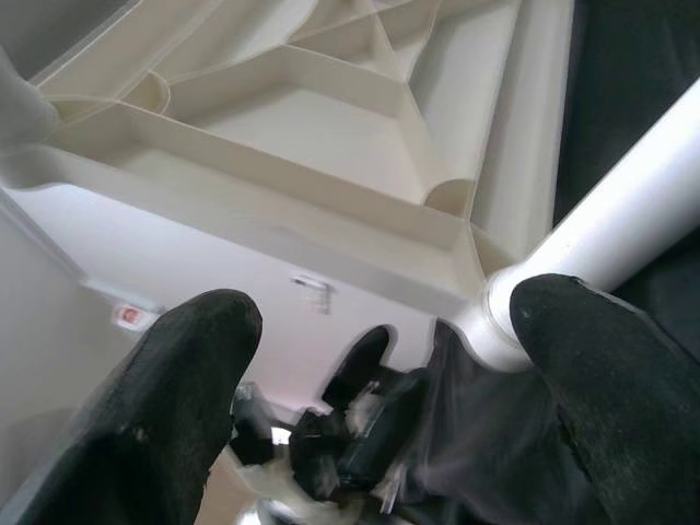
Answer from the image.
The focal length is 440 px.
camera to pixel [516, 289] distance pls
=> around 0.104 meters
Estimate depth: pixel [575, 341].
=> around 0.079 meters
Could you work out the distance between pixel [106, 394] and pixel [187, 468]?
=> around 0.017 meters
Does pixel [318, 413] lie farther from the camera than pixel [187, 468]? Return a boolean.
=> true
